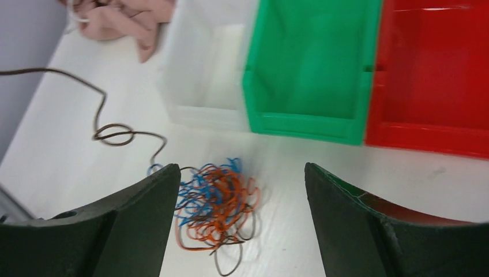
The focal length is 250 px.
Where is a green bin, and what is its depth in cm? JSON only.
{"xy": [308, 75], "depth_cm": 31.2}
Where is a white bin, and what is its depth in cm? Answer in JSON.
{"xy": [200, 70], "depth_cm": 37.1}
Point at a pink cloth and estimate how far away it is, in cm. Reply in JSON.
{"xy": [130, 17], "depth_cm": 42.2}
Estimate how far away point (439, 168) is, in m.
0.239
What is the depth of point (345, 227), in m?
0.090
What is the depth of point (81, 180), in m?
0.434
